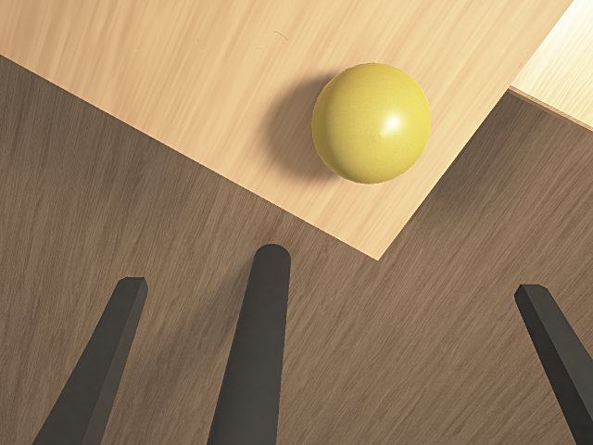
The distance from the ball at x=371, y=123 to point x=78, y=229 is 965 millimeters.
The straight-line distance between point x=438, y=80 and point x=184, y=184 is 764 millimeters.
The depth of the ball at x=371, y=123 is 210 millimeters.
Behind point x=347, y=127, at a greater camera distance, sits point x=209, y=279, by 830 millimeters.
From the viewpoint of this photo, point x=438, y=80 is 263 millimeters away.
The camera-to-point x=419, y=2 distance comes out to 247 millimeters.
